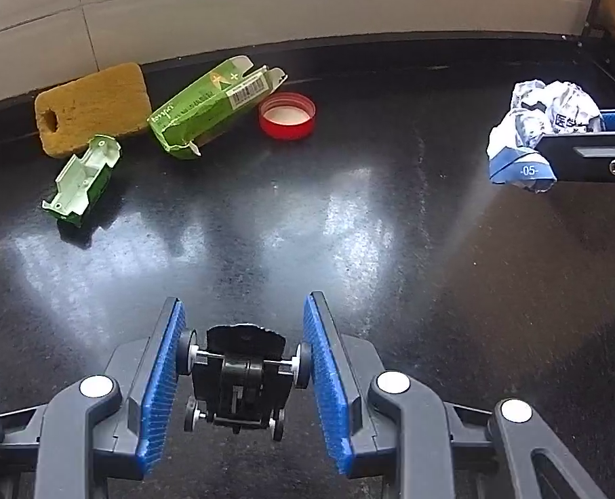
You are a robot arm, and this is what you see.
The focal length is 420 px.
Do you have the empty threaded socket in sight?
No

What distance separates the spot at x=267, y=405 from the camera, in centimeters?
Around 11.8 cm

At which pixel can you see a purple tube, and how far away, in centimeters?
This image doesn't seem to have a purple tube in it.

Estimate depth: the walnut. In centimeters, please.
This photo doesn't show any walnut.

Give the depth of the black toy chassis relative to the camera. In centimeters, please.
Around 11.4 cm

